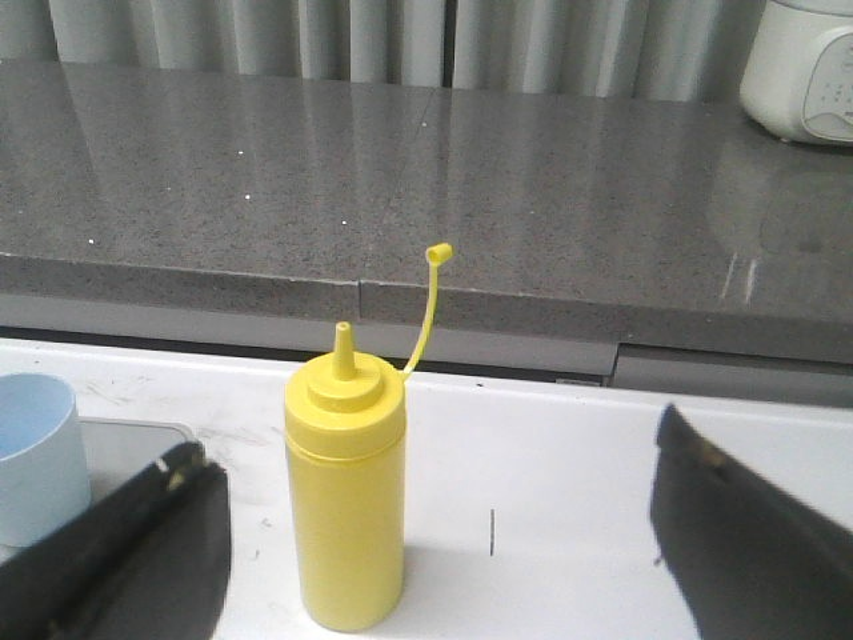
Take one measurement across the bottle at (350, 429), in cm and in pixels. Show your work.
Actual span ≈ 6.0 cm
Edges: (286, 420), (404, 438)
Apparent span = √((404 - 286)² + (438 - 420)²) = 119 px
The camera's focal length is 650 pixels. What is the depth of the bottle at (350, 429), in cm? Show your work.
Distance = focal length × actual span / apparent span = 650 × 6.0 / 119 = 32.8 cm
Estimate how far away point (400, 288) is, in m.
0.553
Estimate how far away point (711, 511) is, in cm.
9.4
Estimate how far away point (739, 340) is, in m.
0.539
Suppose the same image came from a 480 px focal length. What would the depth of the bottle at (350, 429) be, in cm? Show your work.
Distance = focal length × actual span / apparent span = 480 × 6.0 / 119 = 24.2 cm
